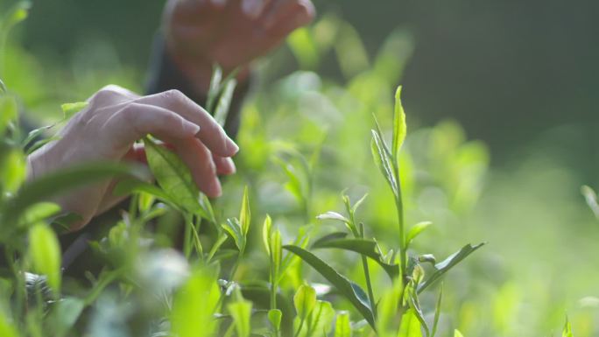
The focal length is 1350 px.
How long is the young tea leaf at <338, 283>? Tell me briefly.
0.075 metres, roughly.
Report the point-to-point distance between the green leaf at <65, 183> and the young tea leaf at <338, 283>. Tell me briefly.
Close to 0.213 metres.
